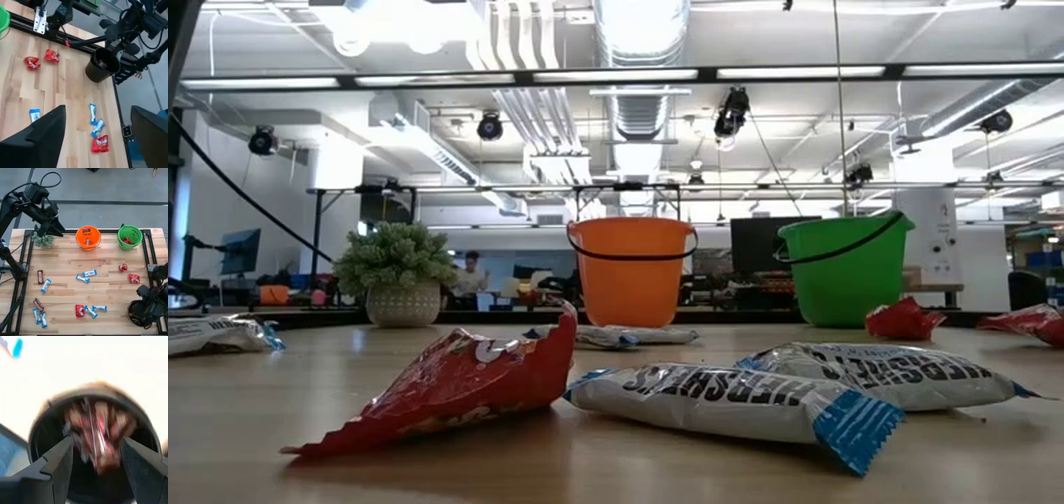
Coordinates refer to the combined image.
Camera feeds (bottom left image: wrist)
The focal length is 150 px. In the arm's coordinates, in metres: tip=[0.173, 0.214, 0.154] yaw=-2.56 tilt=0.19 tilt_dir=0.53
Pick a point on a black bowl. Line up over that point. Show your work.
Black bowl: pixel (43, 430)
Going straight down, the gripper lands at: (107, 411)
Offset right in the image ~ -0.072 m
Offset up in the image ~ -0.018 m
Image right, in the arm's axes = (cos(yaw), sin(yaw)) = (cos(-2.56), sin(-2.56)) = (-0.836, -0.549)
Image up, in the arm's axes = (-sin(yaw), cos(yaw)) = (0.549, -0.836)
Move = offset right * image right + offset up * image up = -0.072 * (-0.836, -0.549) + (-0.018) * (0.549, -0.836) = (0.050, 0.055) m
Target = tip + move = (0.173, 0.214) + (0.050, 0.055) = (0.223, 0.269) m
Length of the move = sqrt(0.050**2 + 0.055**2) = 0.074 m
Lined up already (within 0.02 m)? 0.074 >= 0.02, so no
